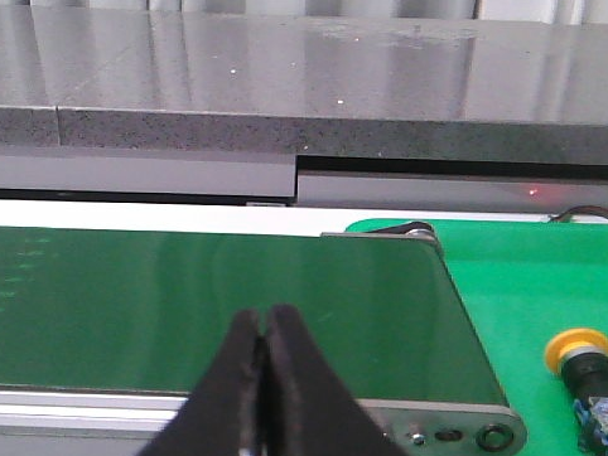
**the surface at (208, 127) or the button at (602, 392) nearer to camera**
the button at (602, 392)

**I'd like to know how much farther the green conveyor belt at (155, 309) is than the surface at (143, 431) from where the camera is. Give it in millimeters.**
around 52 mm

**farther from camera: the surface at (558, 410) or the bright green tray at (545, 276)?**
the bright green tray at (545, 276)

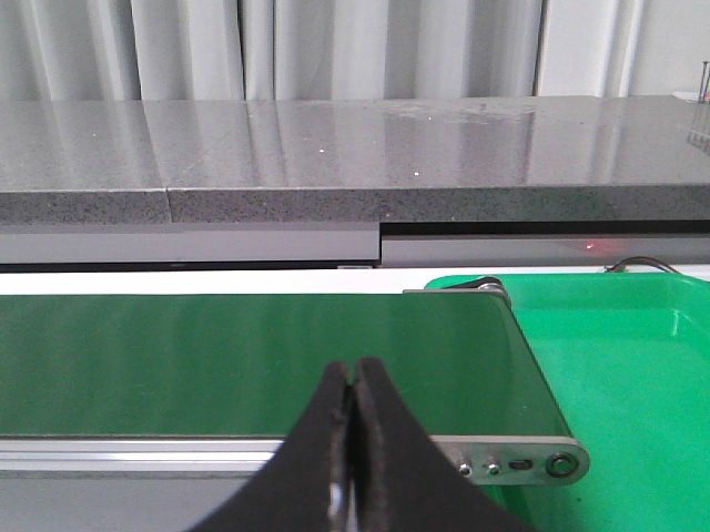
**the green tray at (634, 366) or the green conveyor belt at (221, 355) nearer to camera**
the green conveyor belt

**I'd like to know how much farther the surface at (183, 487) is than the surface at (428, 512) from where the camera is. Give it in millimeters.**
around 226 mm

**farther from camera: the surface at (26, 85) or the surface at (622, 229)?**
the surface at (26, 85)

